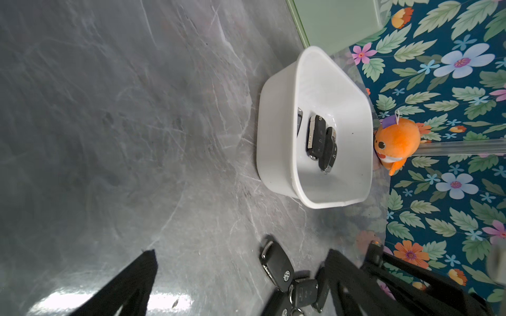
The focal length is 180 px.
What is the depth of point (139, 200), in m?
0.138
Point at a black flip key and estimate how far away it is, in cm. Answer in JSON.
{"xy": [275, 260], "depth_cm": 21.7}
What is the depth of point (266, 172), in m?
0.202
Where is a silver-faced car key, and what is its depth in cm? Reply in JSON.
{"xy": [317, 122], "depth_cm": 28.2}
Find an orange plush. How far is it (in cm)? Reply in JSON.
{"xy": [396, 137], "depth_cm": 47.0}
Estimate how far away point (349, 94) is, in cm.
27.5
